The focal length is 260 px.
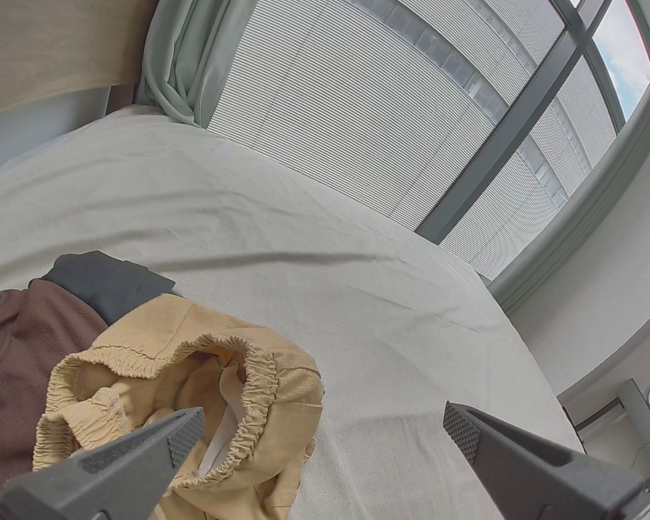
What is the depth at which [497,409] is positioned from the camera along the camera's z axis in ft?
1.617

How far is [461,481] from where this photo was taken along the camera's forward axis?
0.299m

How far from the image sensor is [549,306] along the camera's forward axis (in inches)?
62.42

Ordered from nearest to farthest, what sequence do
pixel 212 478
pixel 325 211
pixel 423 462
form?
1. pixel 212 478
2. pixel 423 462
3. pixel 325 211

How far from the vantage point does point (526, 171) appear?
124.2 cm

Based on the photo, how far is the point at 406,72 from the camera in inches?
38.24

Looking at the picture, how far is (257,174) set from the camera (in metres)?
0.802

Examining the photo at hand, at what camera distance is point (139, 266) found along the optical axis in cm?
26.7

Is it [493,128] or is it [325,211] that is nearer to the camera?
[325,211]

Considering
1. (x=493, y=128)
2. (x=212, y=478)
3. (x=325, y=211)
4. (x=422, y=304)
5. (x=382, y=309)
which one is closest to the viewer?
(x=212, y=478)

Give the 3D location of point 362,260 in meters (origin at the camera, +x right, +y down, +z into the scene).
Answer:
(0.104, 0.001, 0.700)

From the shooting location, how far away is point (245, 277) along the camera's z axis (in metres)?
0.412

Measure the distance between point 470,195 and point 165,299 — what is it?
1.460 metres

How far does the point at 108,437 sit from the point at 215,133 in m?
1.062

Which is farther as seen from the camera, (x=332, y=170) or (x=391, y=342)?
(x=332, y=170)

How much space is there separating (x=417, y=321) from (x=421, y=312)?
6.0 cm

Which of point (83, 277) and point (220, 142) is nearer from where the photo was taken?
point (83, 277)

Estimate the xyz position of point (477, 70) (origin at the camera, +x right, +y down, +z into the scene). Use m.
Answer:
(0.735, -0.932, 0.983)

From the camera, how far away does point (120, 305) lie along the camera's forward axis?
0.210 metres

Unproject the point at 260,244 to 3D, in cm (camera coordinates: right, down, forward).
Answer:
(-12.7, -3.2, 50.2)

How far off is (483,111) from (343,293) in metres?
1.296

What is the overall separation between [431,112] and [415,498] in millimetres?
1387

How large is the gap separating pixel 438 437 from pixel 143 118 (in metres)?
1.151
